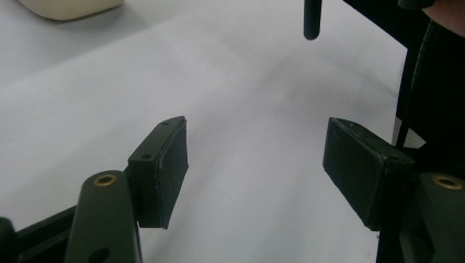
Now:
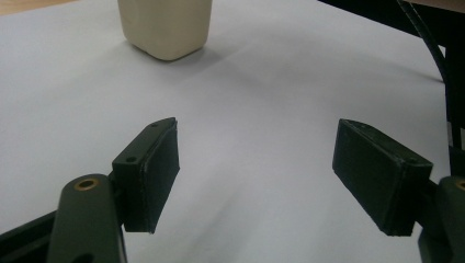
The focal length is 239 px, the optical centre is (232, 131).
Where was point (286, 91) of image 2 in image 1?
[225, 87]
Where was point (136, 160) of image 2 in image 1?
on the gripper
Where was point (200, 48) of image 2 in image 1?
[118, 6]
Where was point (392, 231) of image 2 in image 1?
on the gripper
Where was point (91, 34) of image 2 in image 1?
out of view
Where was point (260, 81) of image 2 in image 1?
[193, 69]
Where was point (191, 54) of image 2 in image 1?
[101, 13]
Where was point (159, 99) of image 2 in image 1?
[26, 84]
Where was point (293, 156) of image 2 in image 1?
[211, 187]
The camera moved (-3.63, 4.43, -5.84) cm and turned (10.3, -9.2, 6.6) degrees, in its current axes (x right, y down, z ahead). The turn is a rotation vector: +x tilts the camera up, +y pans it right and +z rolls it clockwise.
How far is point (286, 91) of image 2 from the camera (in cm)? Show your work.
Same point in image 1: (225, 87)
Lens distortion: small
With the camera's turn undone = (225, 87) rotated by (-10.3, 9.2, -6.6) degrees = (261, 129)
Shift in y = 129 - 91 = 38 px
Pixels from centre = 129 - 131 = -2 px
Depth = (focal length * move down - pixels from centre * move ahead) / shift = (239 * 4.43 - (-2) * (-5.84)) / 38 = (1058.77 - 11.68) / 38 = 1047.09 / 38 = 27.6 cm
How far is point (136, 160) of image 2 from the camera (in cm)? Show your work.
Same point in image 1: it moves with the camera, so can't triangulate
Depth ≈ 7.2 cm
